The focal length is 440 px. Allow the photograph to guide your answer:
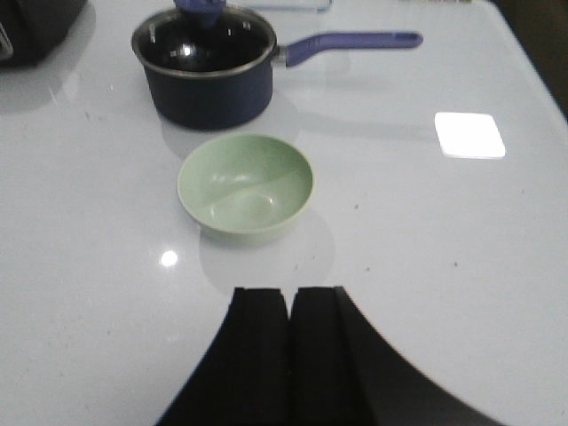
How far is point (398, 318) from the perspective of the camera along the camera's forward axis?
1.321 ft

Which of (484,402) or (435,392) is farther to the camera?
(484,402)

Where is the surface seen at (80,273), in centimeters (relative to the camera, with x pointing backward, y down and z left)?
(-42.2, 6.8, 19.3)

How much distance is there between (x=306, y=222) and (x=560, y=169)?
0.320 metres

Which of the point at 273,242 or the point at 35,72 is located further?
the point at 35,72

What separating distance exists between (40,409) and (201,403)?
0.350 meters

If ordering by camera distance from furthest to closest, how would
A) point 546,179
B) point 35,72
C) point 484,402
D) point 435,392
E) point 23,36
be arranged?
point 35,72 → point 23,36 → point 546,179 → point 484,402 → point 435,392

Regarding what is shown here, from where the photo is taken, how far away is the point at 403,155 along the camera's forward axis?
0.540 metres

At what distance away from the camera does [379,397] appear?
0.236 ft

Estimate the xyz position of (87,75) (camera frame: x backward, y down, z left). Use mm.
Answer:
(-625, -180, 275)

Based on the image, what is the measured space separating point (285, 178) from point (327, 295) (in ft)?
1.232

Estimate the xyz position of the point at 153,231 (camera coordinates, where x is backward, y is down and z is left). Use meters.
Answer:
(-0.458, 0.030, 0.133)

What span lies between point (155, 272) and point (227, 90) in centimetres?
22.4

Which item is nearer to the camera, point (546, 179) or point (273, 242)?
point (273, 242)

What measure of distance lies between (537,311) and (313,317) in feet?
1.296

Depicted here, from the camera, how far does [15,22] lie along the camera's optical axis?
0.572 metres

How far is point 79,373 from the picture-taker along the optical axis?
0.364 metres

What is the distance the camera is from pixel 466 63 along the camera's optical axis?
673mm

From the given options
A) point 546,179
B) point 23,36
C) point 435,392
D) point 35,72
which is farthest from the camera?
point 35,72

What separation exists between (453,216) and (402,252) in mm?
79

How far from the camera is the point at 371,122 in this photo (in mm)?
579

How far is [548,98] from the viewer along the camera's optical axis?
0.620m

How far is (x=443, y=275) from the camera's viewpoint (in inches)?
17.05
